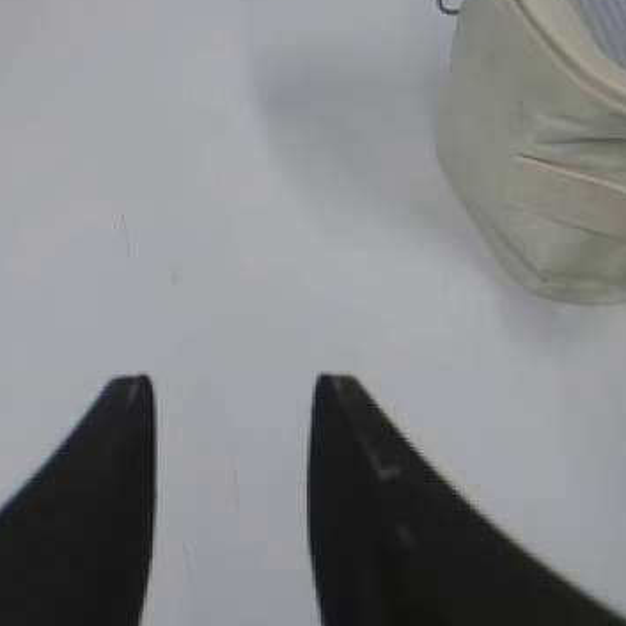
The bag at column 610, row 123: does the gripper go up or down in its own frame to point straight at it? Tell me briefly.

Shift down.

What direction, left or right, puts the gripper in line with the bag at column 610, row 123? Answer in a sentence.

With respect to the fingers, the bag is located on the right.

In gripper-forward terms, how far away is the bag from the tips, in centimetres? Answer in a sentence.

The approach depth from the fingertips to the bag is about 25.0 cm.

